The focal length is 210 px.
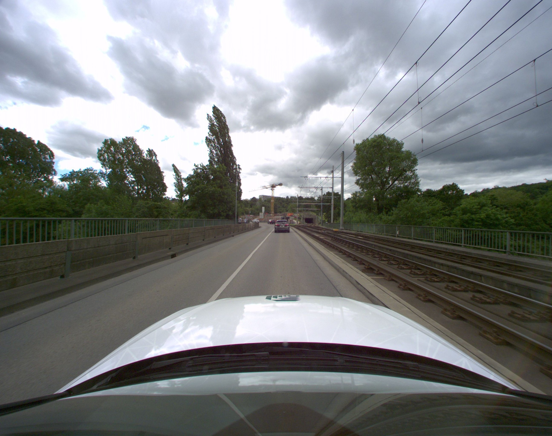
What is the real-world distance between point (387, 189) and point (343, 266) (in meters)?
56.2

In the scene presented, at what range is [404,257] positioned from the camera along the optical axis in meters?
7.38

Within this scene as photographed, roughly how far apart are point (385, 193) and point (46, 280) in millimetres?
60728

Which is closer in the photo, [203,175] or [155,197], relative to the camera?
[203,175]

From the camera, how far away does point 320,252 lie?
894cm

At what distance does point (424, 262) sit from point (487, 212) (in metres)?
37.3

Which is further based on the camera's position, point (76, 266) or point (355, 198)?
point (355, 198)

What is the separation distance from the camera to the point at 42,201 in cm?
3570

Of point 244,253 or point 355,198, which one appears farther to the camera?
point 355,198

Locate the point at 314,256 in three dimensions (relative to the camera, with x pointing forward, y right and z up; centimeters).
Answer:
(842, 141, -157)

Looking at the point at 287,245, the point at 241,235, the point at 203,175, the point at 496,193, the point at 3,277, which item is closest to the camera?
the point at 3,277

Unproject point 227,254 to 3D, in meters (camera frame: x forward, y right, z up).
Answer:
(8.87, -2.26, -1.59)

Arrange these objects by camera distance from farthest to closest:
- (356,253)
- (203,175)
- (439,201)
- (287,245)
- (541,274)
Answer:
(439,201) > (203,175) > (287,245) > (356,253) > (541,274)

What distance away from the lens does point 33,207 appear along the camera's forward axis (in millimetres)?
34929

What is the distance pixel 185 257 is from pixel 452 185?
2365 inches

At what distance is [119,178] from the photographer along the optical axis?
4371 cm

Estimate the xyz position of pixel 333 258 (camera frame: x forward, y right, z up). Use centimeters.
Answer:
(715, 184, -144)

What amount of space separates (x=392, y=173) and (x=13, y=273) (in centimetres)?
5873

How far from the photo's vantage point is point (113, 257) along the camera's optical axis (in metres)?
5.75

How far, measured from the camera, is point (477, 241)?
108ft

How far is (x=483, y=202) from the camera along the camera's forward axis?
1349 inches

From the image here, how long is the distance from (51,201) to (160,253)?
47.1 metres

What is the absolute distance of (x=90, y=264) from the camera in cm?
507
